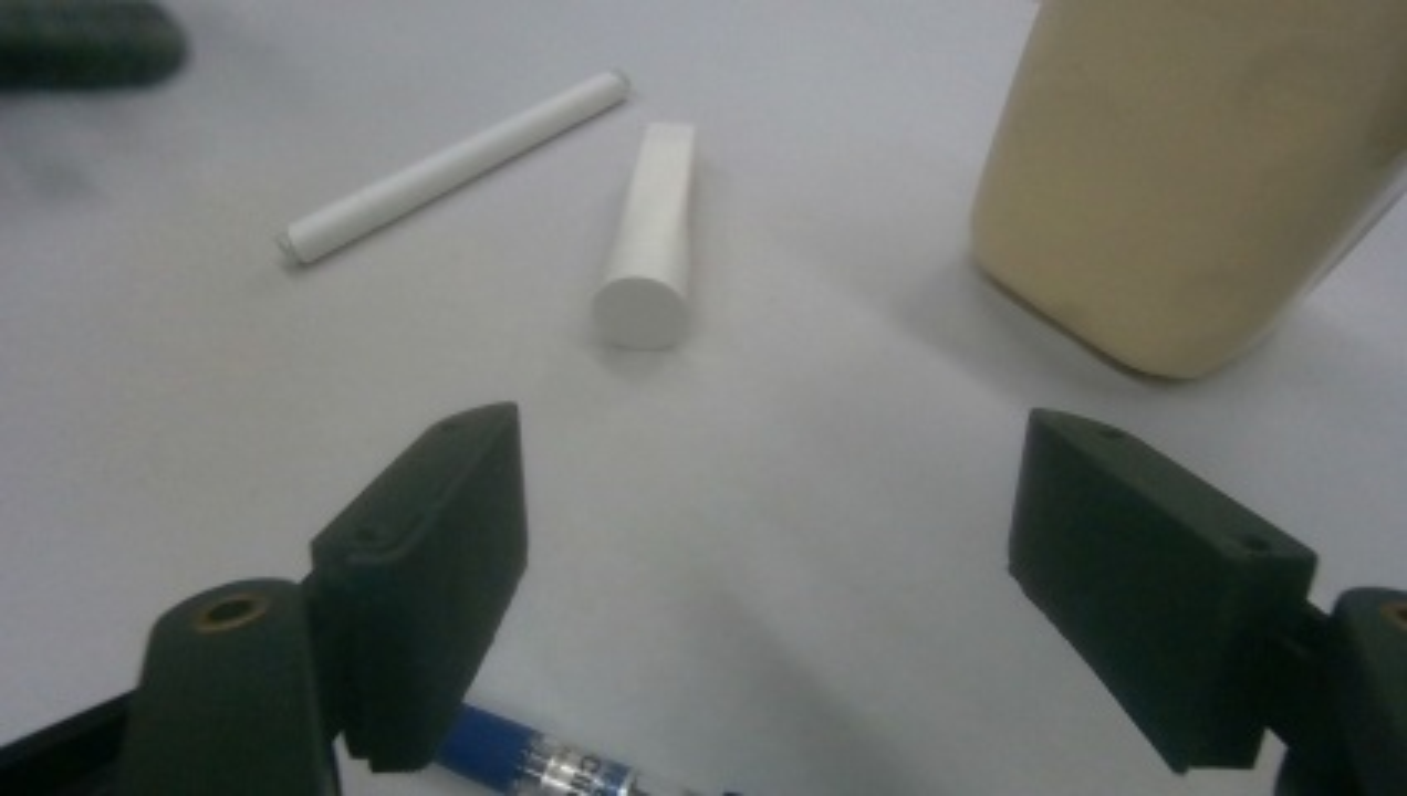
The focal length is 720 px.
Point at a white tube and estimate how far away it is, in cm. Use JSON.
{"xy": [320, 233], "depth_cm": 23.5}
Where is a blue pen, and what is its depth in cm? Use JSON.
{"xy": [496, 751], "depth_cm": 13.1}
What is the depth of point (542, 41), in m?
0.330
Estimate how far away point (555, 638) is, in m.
0.155
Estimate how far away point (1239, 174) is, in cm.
15.1
